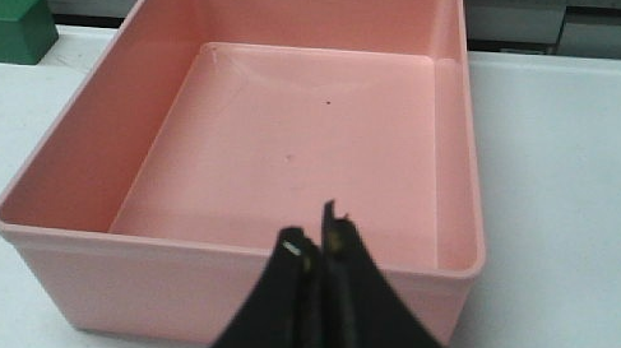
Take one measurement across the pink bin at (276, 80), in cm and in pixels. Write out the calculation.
Physical size ≈ 24.0 cm
Edges: (41, 140), (474, 142)
Size in the image = √((474 − 41)² + (142 − 140)²) = 433 px
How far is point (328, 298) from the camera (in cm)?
9.4
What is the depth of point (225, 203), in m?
0.446
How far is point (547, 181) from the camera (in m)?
0.460
